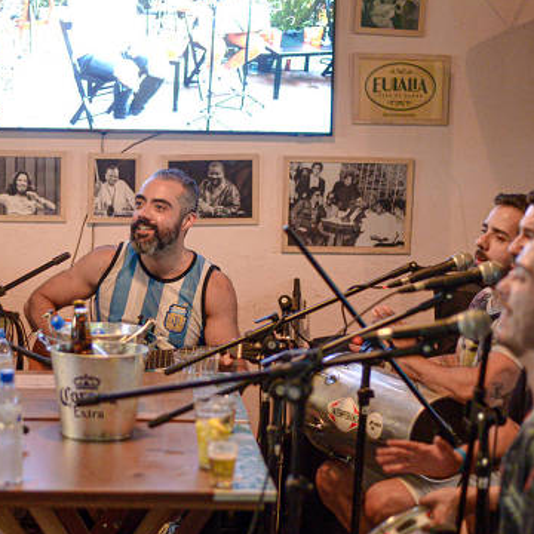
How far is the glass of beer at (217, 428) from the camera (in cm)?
282.6
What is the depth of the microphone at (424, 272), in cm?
313.5
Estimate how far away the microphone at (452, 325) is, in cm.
233.8
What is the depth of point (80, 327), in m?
3.059
